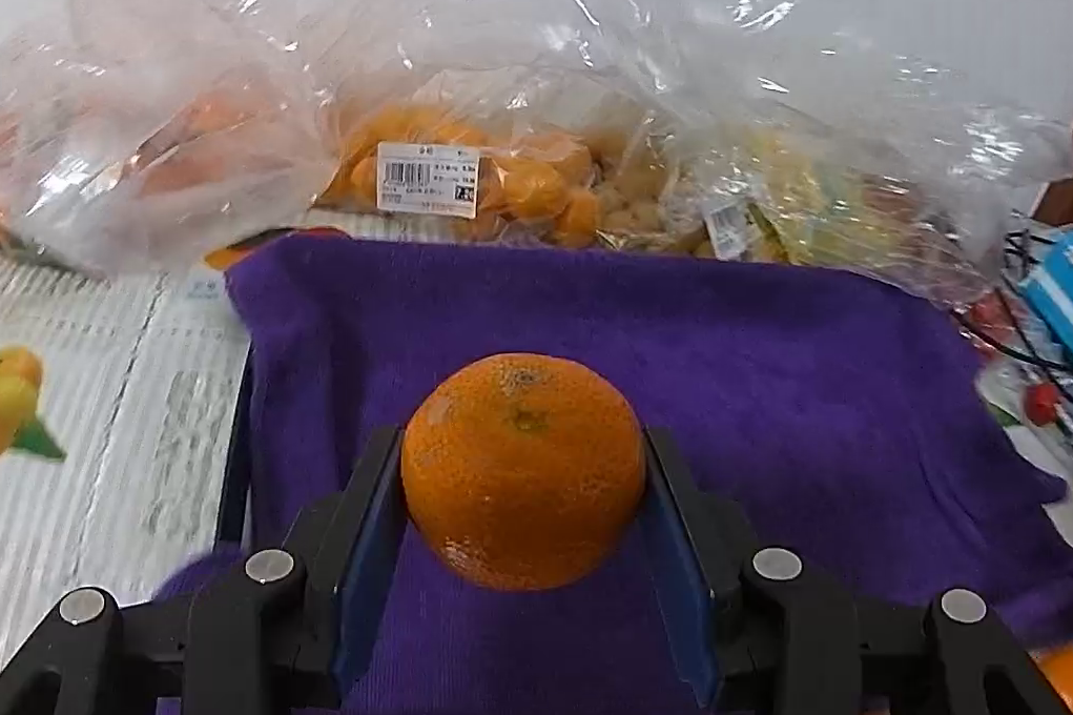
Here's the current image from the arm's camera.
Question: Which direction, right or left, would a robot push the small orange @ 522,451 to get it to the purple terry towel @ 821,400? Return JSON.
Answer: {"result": "right"}

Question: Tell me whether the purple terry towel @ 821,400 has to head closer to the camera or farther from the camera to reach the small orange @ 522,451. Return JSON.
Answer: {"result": "closer"}

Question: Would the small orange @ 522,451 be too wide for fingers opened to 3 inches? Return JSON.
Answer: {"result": false}

